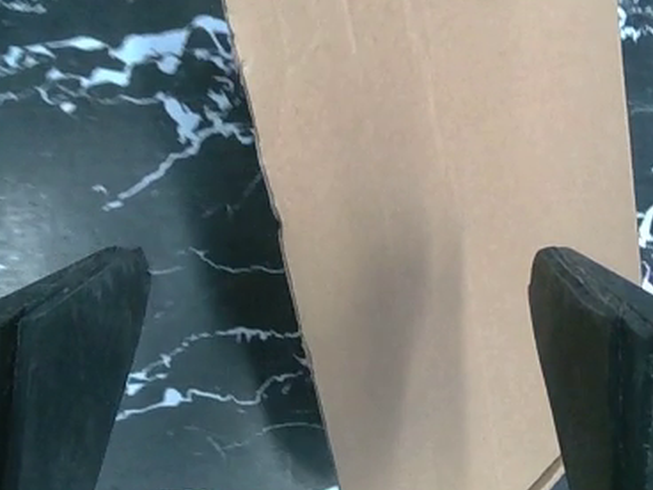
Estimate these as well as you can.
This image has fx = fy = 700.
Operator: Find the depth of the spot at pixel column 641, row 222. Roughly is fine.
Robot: Around 32 cm
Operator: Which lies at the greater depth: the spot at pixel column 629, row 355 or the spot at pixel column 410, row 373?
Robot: The spot at pixel column 410, row 373
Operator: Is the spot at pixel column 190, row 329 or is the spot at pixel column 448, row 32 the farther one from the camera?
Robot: The spot at pixel column 190, row 329
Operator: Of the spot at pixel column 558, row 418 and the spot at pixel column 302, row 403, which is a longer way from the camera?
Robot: The spot at pixel column 302, row 403
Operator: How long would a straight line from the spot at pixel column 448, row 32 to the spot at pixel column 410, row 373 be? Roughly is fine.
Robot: Around 9 cm
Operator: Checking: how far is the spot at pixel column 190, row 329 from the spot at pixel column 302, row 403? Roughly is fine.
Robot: Around 6 cm
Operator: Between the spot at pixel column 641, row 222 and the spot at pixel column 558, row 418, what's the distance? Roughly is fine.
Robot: Around 22 cm
